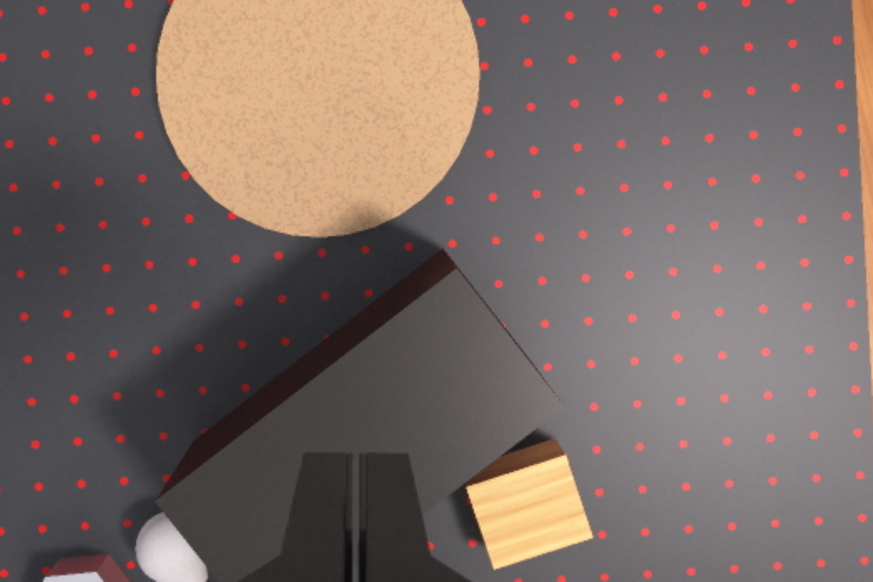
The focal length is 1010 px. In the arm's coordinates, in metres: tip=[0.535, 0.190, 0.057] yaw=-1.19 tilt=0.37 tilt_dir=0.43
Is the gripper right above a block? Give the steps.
Block: pixel (363, 399)
Spot straight below the gripper: (364, 369)
Gap right in the image ≈ -0.001 m
Gap up in the image ≈ -0.007 m
Image right, in the arm's axes = (cos(yaw), sin(yaw)) = (cos(-1.19), sin(-1.19)) = (0.372, -0.928)
Image up, in the arm's axes = (-sin(yaw), cos(yaw)) = (0.928, 0.372)
Move = gap right × image right + gap up × image up = -0.001 × (0.372, -0.928) + (-0.007) × (0.928, 0.372) = (-0.007, -0.002) m
Target = tip + move = (0.535, 0.190) + (-0.007, -0.002) = (0.528, 0.188) m
Length of the move = √((-0.007)² + (-0.002)²) = 0.007 m
Lined up (within 0.02 m)? 0.007 < 0.02, so yes
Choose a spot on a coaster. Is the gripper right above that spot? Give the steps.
Coaster: pixel (318, 73)
Spot straight below the gripper: (364, 369)
Gap right in the image ≈ -0.015 m
Gap up in the image ≈ 0.076 m
Image right, in the arm's axes = (cos(yaw), sin(yaw)) = (cos(-1.19), sin(-1.19)) = (0.372, -0.928)
Image up, in the arm's axes = (-sin(yaw), cos(yaw)) = (0.928, 0.372)
Move = gap right × image right + gap up × image up = -0.015 × (0.372, -0.928) + 0.076 × (0.928, 0.372) = (0.065, 0.042) m
Target = tip + move = (0.535, 0.190) + (0.065, 0.042) = (0.600, 0.232) m
Length of the move = √(0.065² + 0.042²) = 0.077 m
Lined up (within 0.02 m)? 0.077 ≥ 0.02, so no
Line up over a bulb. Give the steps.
Bulb: pixel (170, 556)
Spot straight below the gripper: (364, 369)
Gap right in the image ≈ -0.055 m
Gap up in the image ≈ -0.060 m
Image right, in the arm's axes = (cos(yaw), sin(yaw)) = (cos(-1.19), sin(-1.19)) = (0.372, -0.928)
Image up, in the arm's axes = (-sin(yaw), cos(yaw)) = (0.928, 0.372)
Move = gap right × image right + gap up × image up = -0.055 × (0.372, -0.928) + (-0.060) × (0.928, 0.372) = (-0.076, 0.029) m
Target = tip + move = (0.535, 0.190) + (-0.076, 0.029) = (0.459, 0.219) m
Length of the move = √((-0.076)² + 0.029²) = 0.081 m
Lined up to begin with (within 0.02 m)? 0.081 ≥ 0.02, so no
